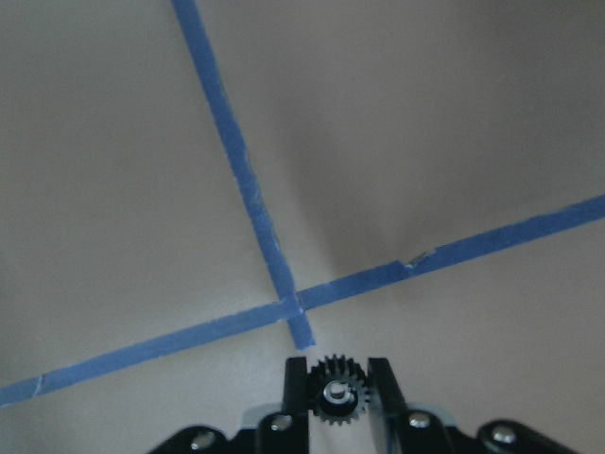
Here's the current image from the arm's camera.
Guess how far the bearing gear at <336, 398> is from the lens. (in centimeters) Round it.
15

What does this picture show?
It shows a small dark gear between the jaws of my gripper, above a greyish surface marked with blue tape lines.

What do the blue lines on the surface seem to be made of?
They seem to be made of strips of adhesive tape, like painter's tape.

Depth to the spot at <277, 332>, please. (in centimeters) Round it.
21

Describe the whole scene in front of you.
I'm looking down at a plain, pale grey surface marked with strips of blue tape that cross each other. At the bottom edge, the dark jaws of my gripper are on either side of a small dark toothed gear with a lighter centre. The rest of the surface in view is empty.

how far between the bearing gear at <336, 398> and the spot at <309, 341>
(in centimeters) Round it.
6

